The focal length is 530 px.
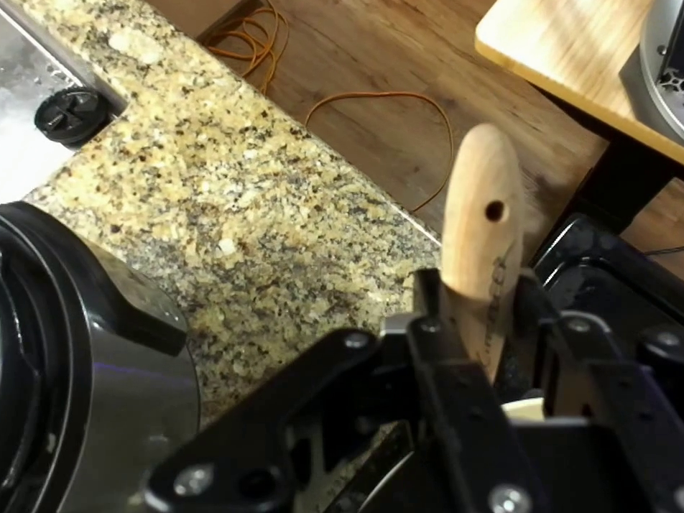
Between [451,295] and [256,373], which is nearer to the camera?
[451,295]

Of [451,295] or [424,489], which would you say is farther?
[451,295]

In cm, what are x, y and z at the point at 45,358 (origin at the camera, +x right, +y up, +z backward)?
(-13.7, -4.8, -25.7)

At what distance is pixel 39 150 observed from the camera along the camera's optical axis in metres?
0.710

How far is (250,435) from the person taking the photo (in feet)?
0.301

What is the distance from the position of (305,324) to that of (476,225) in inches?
12.28

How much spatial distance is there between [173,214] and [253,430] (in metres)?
0.424

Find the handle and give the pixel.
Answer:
[484, 184]

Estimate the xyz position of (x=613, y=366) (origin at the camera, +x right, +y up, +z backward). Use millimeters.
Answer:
(53, -21, -99)

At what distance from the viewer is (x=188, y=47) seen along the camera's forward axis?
552mm

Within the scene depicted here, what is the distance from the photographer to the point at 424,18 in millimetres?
1593

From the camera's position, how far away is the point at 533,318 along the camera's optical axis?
0.132 m

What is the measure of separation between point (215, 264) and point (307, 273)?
8.2cm

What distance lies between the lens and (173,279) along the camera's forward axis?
1.532 feet

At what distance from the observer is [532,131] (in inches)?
56.13

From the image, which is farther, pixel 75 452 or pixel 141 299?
pixel 141 299

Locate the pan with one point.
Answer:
(528, 408)

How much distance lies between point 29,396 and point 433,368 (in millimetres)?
211

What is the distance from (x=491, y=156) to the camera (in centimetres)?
13.9
